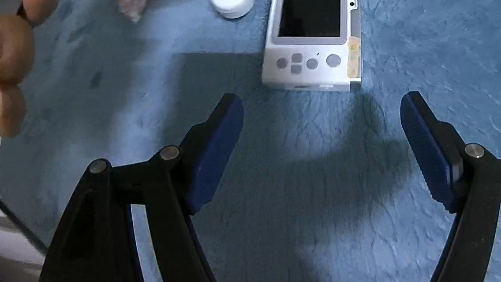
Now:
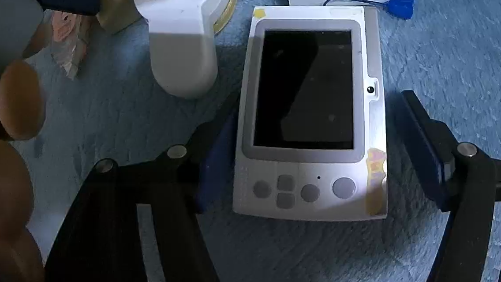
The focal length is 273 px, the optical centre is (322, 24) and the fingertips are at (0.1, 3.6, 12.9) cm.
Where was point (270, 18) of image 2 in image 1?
out of view
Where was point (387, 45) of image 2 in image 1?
out of view
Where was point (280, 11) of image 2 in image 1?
out of view
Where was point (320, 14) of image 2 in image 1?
out of view
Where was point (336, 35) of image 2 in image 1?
out of view
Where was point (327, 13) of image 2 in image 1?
out of view
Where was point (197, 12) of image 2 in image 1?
out of view
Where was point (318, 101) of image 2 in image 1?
[319, 10]
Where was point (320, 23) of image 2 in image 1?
out of view
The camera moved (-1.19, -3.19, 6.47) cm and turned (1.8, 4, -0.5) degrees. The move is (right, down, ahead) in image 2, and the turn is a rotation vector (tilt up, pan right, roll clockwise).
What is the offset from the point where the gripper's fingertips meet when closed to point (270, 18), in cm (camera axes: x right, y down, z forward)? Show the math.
In image 1: out of view, so can't triangulate
Depth ≈ 11.5 cm
Right of the camera = (x - centre x) * depth / focal length = (270 - 322) * 11.5 / 273 = -2.2 cm
Down from the camera = (y - centre y) * depth / focal length = (18 - 24) * 11.5 / 273 = -0.3 cm
Offset = (right, down, depth) - fingertips = (-2.2, -0.3, 11.5) - (0.1, 3.6, 12.9) = (-2.3, -3.9, -1.4) cm
Would closing now pinch that exact spot? no
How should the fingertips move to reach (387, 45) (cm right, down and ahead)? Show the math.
In image 1: out of view, so can't triangulate
Depth ≈ 13.5 cm
Right of the camera = (x - centre x) * depth / focal length = (387 - 322) * 13.5 / 273 = 3.2 cm
Down from the camera = (y - centre y) * depth / focal length = (45 - 24) * 13.5 / 273 = 1.0 cm
Offset = (right, down, depth) - fingertips = (3.2, 1.0, 13.5) - (0.1, 3.6, 12.9) = (3.1, -2.6, 0.6) cm
Would closing now pinch that exact spot? no
